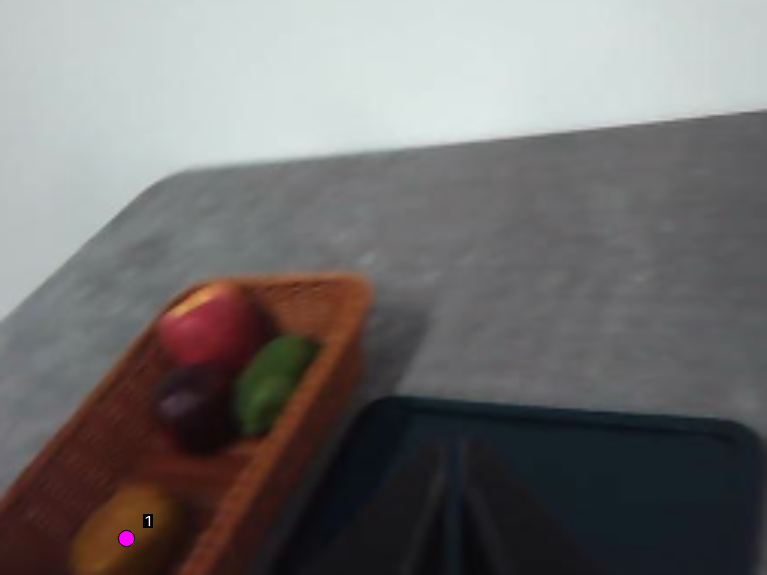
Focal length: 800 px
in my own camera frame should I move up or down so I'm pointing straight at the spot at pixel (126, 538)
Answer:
down
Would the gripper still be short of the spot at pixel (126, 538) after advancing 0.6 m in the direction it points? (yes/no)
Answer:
No
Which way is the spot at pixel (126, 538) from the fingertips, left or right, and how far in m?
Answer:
left 0.192
